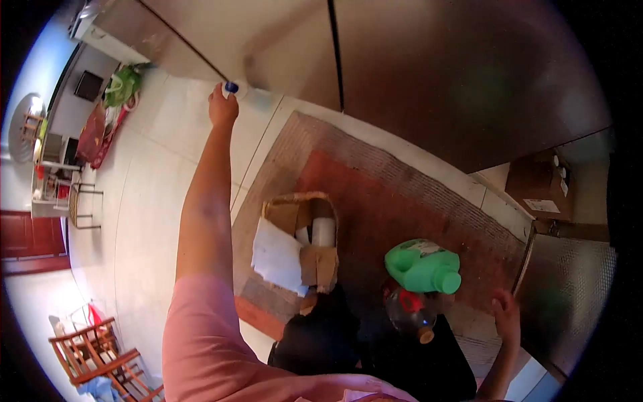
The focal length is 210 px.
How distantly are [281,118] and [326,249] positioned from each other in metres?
0.456

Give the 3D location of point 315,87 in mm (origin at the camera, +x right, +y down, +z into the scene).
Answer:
(24, -385, 631)

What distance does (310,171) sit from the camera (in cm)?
63.7

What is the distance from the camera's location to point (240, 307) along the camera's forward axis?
0.675m

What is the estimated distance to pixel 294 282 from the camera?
0.481 m

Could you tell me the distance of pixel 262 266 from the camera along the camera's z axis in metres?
0.448

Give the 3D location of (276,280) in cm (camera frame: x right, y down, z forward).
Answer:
(-7.5, 19.1, 46.1)

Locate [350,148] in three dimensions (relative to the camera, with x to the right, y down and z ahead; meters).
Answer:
(0.131, -0.160, 0.612)

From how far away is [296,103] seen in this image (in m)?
0.659

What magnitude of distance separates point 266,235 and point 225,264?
0.743 feet

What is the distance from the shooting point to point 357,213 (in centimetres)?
60.2

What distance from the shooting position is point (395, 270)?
1.500ft

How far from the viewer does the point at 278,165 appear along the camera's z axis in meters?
0.656

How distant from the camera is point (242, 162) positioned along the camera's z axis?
0.680m

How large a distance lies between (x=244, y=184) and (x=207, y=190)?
0.382 meters

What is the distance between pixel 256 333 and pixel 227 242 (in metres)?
0.578

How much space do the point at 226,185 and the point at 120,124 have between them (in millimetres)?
1322
